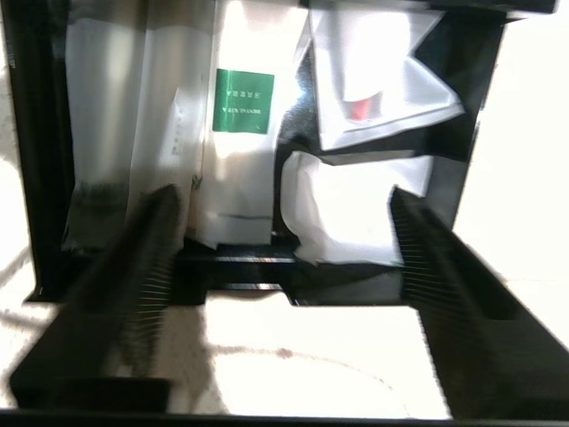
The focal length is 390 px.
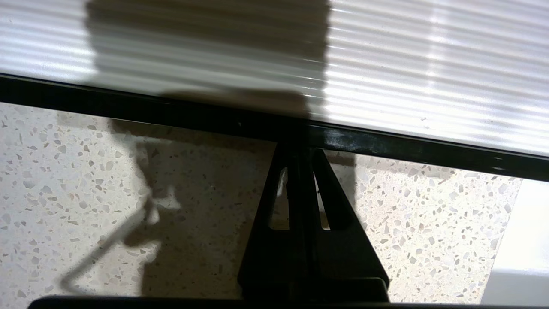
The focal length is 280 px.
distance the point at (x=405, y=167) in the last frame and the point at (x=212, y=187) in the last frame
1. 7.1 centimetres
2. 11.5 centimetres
2. 11.5 centimetres
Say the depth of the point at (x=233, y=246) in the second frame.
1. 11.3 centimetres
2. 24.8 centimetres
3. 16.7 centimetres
3. 16.7 centimetres
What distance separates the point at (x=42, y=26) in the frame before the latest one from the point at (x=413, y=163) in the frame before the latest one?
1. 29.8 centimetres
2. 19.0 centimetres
2. 19.0 centimetres
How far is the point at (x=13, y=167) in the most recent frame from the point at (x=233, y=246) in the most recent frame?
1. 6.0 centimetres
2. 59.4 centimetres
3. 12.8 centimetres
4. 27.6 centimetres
3. 12.8 centimetres
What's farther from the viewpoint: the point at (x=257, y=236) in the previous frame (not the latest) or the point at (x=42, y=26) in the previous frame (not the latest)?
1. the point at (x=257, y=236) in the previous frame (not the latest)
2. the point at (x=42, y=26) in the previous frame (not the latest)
1. the point at (x=257, y=236) in the previous frame (not the latest)
